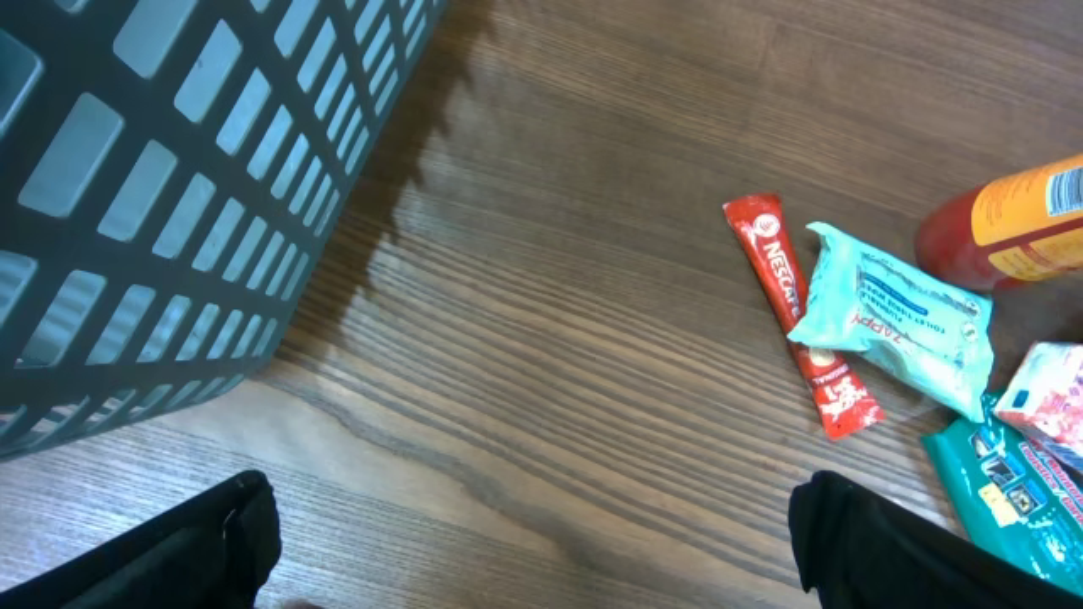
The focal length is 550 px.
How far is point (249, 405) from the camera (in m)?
0.31
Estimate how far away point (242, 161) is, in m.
0.19
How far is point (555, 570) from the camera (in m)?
0.30
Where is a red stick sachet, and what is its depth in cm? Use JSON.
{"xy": [796, 305], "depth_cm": 32.0}
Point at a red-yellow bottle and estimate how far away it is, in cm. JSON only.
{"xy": [1016, 229], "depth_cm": 27.6}
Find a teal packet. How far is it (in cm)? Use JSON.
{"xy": [896, 313], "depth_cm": 30.4}
